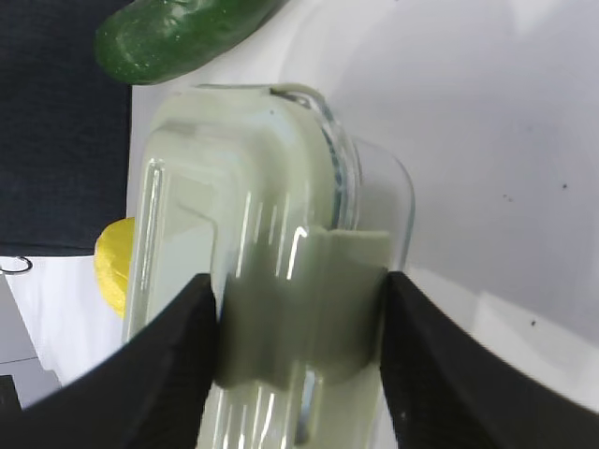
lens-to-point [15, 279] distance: 0.676 meters
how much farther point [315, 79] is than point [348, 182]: 0.091 meters
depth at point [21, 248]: 0.297 meters
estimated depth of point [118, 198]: 0.337 meters
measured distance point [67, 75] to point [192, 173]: 0.225 meters
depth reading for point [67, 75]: 0.303 meters
